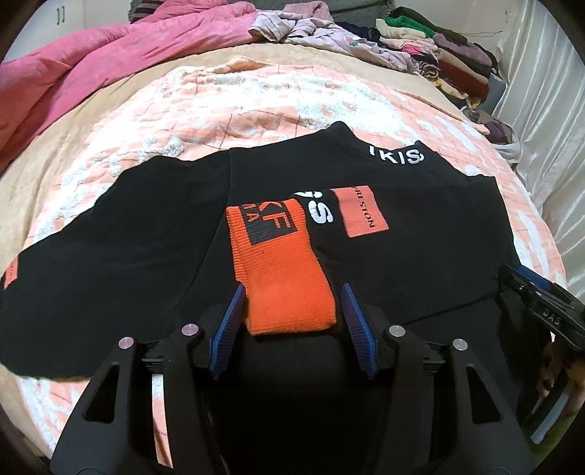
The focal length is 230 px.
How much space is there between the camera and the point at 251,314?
0.364 ft

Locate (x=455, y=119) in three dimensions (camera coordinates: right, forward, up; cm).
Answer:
(49.1, 47.8, 34.1)

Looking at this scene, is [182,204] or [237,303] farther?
[182,204]

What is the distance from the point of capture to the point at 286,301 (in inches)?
4.51

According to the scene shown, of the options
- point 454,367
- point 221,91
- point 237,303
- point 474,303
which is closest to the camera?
point 454,367

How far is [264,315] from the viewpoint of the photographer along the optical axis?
10.9 centimetres

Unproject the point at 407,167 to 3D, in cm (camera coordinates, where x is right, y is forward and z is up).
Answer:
(13.3, 22.8, 7.6)

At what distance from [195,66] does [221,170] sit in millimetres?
457

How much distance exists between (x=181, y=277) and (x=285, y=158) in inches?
5.25

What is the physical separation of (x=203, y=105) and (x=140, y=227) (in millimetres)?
217

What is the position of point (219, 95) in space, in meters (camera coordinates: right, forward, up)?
(-0.110, 0.280, 0.207)

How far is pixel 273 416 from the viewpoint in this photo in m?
0.089

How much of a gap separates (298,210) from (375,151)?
141mm

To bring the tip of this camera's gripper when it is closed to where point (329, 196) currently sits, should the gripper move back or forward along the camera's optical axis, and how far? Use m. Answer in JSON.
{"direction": "forward", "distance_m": 0.041}

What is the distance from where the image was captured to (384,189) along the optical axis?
7.78 inches

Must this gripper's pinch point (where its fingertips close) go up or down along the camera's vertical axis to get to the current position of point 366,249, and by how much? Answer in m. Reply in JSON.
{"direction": "up", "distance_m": 0.023}

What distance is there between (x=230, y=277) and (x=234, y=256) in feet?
0.046

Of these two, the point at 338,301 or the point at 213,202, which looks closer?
the point at 338,301

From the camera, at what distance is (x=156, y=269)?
0.121 meters

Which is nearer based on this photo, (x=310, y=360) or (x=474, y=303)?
(x=310, y=360)

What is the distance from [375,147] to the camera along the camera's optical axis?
23.8cm

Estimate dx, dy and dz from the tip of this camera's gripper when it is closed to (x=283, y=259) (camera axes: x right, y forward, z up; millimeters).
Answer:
(-5, 4, 19)

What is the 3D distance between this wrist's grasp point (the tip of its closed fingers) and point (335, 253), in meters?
0.042

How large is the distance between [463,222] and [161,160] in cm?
30.0

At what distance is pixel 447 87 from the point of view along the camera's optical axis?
1057 mm

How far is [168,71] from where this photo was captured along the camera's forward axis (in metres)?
0.380

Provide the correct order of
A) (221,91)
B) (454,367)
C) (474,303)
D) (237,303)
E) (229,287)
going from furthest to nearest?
(221,91) → (474,303) → (229,287) → (237,303) → (454,367)
